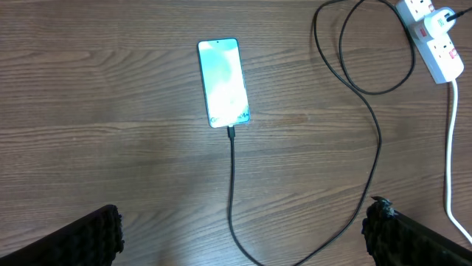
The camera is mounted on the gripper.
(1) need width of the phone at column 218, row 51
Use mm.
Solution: My estimate is 75 mm.
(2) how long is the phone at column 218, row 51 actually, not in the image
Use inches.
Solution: 6 in.
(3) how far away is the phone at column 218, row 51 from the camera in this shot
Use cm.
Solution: 44 cm or so.
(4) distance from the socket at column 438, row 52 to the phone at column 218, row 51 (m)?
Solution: Estimated: 0.47 m.
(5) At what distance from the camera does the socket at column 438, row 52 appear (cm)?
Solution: It's roughly 51 cm from the lens.
